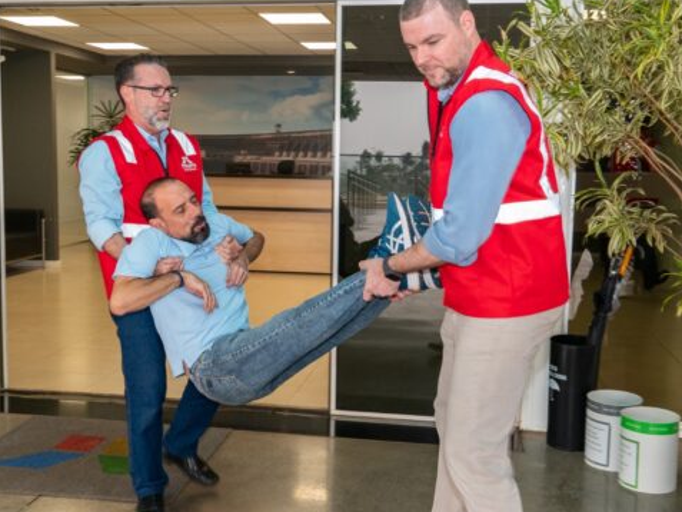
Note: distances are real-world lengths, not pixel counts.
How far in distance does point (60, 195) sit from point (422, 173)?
364 inches

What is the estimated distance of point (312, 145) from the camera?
12.4m

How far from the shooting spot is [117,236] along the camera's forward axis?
2.81 meters

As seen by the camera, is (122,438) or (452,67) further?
(122,438)

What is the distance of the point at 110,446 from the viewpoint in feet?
12.4

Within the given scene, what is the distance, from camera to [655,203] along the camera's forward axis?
11.8 feet

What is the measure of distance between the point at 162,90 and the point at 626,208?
1825 millimetres

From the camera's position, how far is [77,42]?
36.5 feet

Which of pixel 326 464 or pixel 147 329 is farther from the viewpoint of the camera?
pixel 326 464

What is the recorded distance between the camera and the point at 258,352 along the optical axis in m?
2.39

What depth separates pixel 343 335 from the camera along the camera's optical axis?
2.35 metres

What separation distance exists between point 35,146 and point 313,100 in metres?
4.27

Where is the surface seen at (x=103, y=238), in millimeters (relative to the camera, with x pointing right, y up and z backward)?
(-813, 61, -2787)

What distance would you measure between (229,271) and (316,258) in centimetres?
623

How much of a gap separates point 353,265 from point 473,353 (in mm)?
2174

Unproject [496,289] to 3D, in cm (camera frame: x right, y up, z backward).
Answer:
(40, -9, -206)

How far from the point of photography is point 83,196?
2.83 m

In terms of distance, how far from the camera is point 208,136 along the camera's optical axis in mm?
13087

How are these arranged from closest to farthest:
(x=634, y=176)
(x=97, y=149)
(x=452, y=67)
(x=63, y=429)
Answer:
(x=452, y=67) → (x=97, y=149) → (x=634, y=176) → (x=63, y=429)

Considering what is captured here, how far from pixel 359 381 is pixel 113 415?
1320 mm

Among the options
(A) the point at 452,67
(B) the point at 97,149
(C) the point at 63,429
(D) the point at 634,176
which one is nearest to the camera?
(A) the point at 452,67

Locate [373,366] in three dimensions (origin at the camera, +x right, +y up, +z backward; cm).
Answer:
(18, -59, -434)

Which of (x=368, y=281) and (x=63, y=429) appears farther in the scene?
(x=63, y=429)
